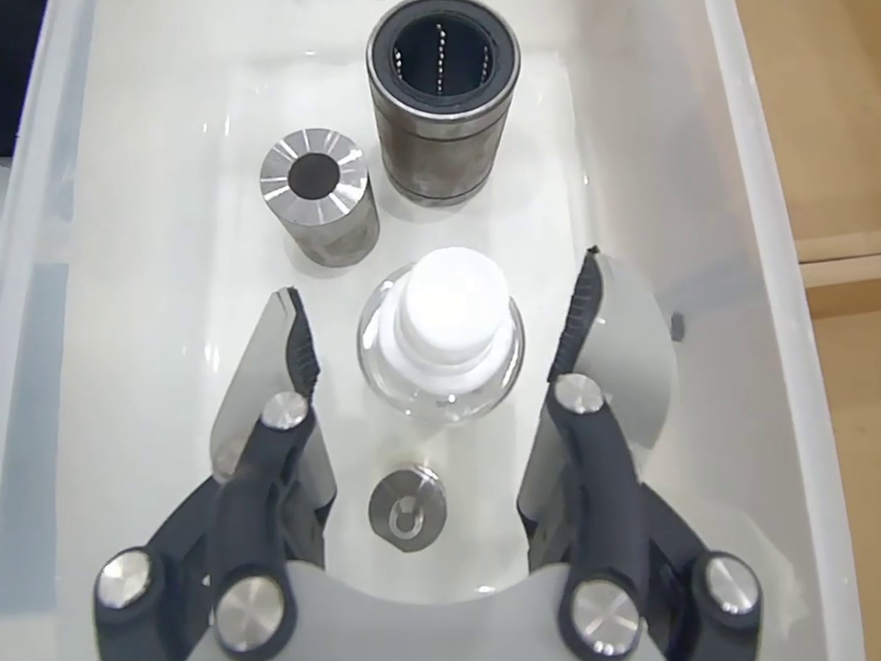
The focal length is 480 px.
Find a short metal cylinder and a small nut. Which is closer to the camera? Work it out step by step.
Short metal cylinder: pixel (319, 196), depth ≈ 16.3 cm
Small nut: pixel (406, 509), depth ≈ 14.0 cm
Depths: 14.0 < 16.3
Answer: small nut
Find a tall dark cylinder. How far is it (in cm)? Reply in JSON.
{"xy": [442, 103], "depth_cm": 15.1}
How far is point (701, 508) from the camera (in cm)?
14.3
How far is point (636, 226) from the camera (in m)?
0.184
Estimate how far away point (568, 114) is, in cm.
23.1
